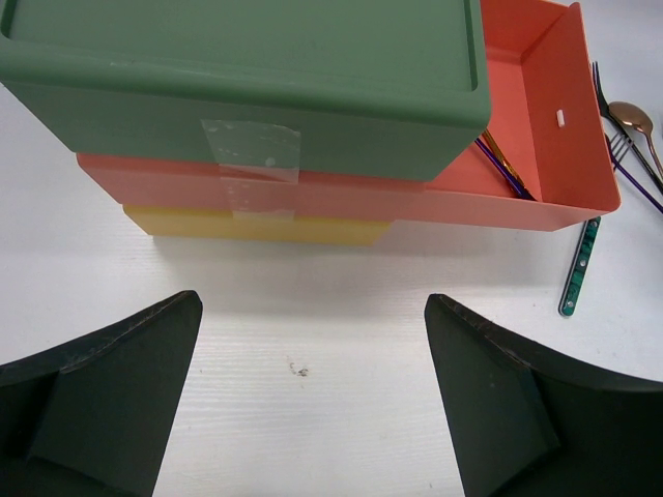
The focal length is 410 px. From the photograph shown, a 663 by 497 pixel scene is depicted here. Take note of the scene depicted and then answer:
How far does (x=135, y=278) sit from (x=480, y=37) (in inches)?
11.94

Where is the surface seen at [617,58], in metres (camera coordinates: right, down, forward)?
(0.347, -0.234, 0.476)

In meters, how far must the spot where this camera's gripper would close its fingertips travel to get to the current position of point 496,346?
0.072

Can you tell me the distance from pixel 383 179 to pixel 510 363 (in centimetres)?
16.0

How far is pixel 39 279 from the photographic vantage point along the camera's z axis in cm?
32.9

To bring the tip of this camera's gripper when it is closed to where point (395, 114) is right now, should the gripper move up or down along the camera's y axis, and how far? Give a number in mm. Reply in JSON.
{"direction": "up", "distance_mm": 75}

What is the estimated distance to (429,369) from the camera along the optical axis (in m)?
0.356

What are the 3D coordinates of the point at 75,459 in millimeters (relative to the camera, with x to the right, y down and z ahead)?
(-48, 39, 77)

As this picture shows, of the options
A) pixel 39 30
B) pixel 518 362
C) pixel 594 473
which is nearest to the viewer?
pixel 594 473

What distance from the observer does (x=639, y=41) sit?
48.7 centimetres

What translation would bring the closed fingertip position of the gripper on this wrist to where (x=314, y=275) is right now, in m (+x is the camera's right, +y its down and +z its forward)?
(-0.005, 0.002, 0.212)

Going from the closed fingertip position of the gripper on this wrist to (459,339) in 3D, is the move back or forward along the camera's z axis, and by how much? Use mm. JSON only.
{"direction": "back", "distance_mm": 35}

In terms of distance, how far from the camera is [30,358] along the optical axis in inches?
3.36

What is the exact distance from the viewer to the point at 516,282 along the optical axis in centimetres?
38.8

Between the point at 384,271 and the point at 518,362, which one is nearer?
the point at 518,362

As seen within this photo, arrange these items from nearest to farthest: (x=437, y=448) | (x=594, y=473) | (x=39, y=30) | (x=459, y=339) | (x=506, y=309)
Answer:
(x=594, y=473)
(x=459, y=339)
(x=39, y=30)
(x=437, y=448)
(x=506, y=309)

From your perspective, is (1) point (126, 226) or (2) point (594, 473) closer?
(2) point (594, 473)

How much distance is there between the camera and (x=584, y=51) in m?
0.322

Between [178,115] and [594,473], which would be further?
[178,115]

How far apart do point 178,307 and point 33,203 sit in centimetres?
29.9

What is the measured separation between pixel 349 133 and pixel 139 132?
0.094 metres

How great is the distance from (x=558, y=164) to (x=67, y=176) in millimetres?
428

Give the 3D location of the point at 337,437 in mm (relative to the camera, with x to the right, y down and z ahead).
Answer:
(9, 150, 331)

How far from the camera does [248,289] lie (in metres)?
0.350

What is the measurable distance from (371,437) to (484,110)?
0.889 feet

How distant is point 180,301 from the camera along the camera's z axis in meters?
0.133

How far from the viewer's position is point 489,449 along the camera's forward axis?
9.4 cm
